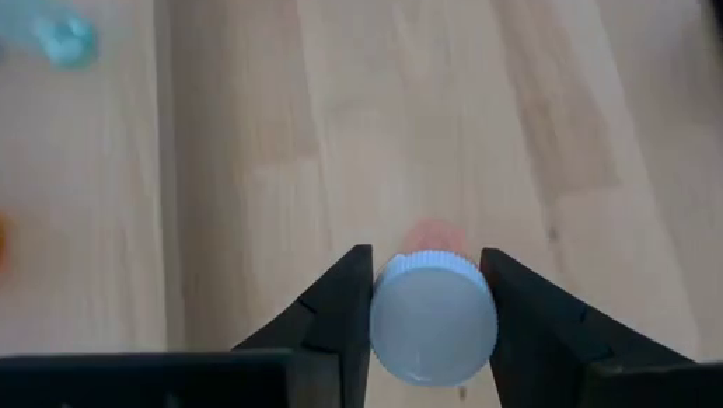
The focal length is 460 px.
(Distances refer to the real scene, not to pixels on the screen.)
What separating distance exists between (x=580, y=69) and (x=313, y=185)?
135 millimetres

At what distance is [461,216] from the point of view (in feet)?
0.653

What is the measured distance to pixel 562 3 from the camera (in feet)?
0.677

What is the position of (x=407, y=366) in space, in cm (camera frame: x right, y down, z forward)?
(0.9, 3.3, 9.2)

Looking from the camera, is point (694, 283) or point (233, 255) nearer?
point (694, 283)

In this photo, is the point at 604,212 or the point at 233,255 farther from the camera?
the point at 233,255

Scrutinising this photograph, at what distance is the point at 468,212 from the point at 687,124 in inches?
4.06

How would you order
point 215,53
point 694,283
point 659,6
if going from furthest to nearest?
point 215,53 → point 659,6 → point 694,283

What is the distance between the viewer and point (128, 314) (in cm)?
17.2

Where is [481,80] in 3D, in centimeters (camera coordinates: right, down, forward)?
(5.6, -5.8, 20.8)

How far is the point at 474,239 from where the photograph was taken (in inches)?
7.73

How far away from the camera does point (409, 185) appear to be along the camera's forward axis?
0.206 m

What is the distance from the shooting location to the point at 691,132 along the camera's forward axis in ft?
0.612

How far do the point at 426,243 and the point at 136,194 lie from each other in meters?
0.119

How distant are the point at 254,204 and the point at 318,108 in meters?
0.055

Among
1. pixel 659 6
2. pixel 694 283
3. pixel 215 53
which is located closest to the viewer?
pixel 694 283

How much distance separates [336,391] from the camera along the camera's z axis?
0.060 meters

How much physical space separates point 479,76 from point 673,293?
12.5 cm

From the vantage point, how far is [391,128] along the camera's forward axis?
0.696ft

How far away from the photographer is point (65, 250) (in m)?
0.182

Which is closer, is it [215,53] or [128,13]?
[128,13]

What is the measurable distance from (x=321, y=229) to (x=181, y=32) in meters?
0.132

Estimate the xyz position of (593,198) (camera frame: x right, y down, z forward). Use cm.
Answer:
(10.0, -0.2, 19.0)
